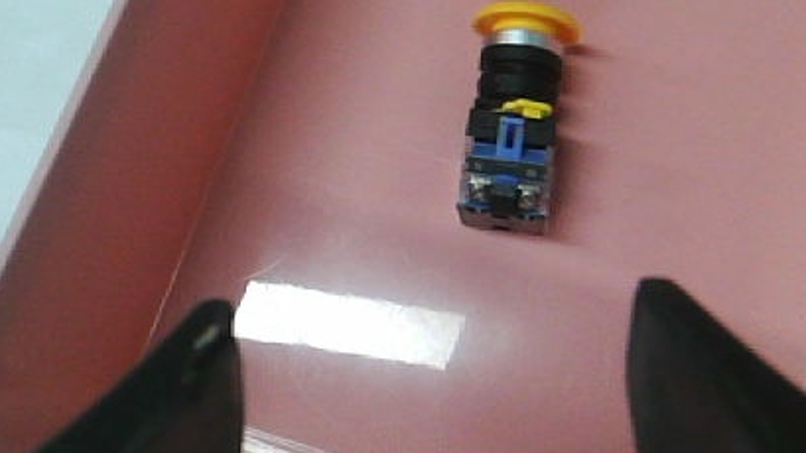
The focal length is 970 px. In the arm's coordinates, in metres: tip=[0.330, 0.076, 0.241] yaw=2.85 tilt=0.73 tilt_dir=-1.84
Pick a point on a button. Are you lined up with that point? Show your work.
Button: pixel (513, 125)
Spot straight below the gripper: (467, 434)
Error right in the picture ≈ 0.019 m
Error up in the picture ≈ 0.093 m
Picture right, in the arm's axes = (cos(yaw), sin(yaw)) = (cos(2.85), sin(2.85)) = (-0.958, 0.287)
Picture up, in the arm's axes = (-sin(yaw), cos(yaw)) = (-0.287, -0.958)
Move = error right * picture right + error up * picture up = 0.019 * (-0.958, 0.287) + 0.093 * (-0.287, -0.958) = (-0.045, -0.084) m
Target = tip + move = (0.330, 0.076) + (-0.045, -0.084) = (0.285, -0.008) m
Distance to move = sqrt((-0.045)^2 + (-0.084)^2) = 0.095 m
Lined up (within 0.02 m)? 0.095 >= 0.02, so no
